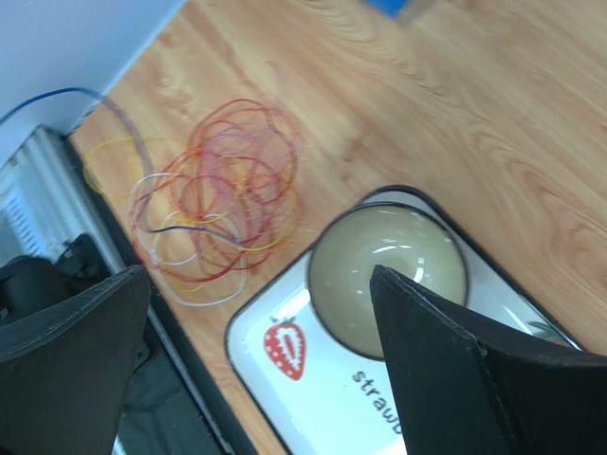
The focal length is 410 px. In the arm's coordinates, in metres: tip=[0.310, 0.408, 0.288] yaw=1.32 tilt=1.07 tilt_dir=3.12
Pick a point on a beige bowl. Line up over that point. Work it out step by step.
Beige bowl: at (384, 234)
Spot straight below the gripper: (370, 279)
Offset right in the image: about 0.020 m
Offset up in the image: about 0.040 m
Image right, in the arm's axes = (cos(yaw), sin(yaw)) = (cos(1.32), sin(1.32)) = (0.248, 0.969)
Image up, in the arm's axes = (-sin(yaw), cos(yaw)) = (-0.969, 0.248)
Move = offset right * image right + offset up * image up = 0.020 * (0.248, 0.969) + 0.040 * (-0.969, 0.248) = (-0.034, 0.029) m
Target = tip + move = (0.310, 0.408) + (-0.034, 0.029) = (0.276, 0.437) m
Distance to move = sqrt((-0.034)^2 + 0.029^2) = 0.045 m
Lined up to begin with (within 0.02 m)? 0.045 >= 0.02, so no
